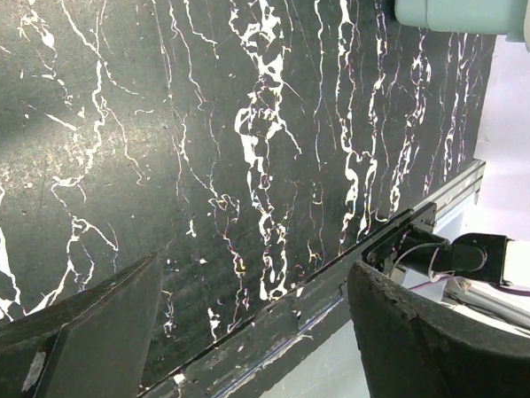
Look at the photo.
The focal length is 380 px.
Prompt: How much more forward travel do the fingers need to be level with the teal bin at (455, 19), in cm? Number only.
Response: 26.9

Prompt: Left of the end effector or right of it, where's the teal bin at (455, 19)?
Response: right

